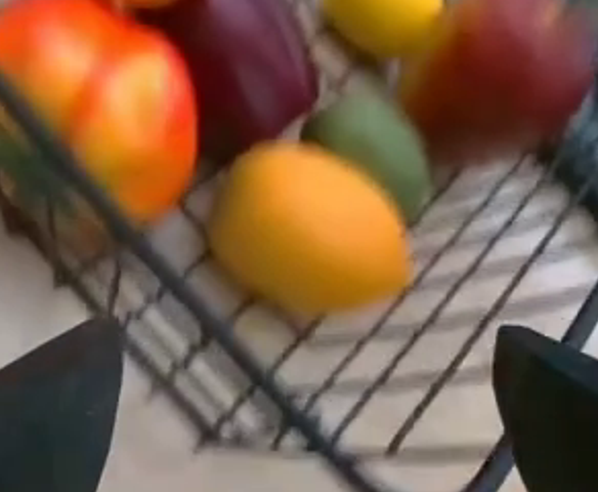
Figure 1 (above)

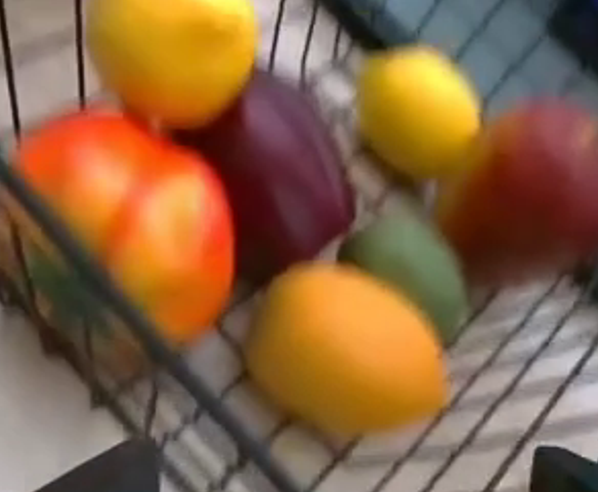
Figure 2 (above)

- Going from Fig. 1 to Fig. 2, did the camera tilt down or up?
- Up
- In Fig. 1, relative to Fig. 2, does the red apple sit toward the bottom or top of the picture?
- Top
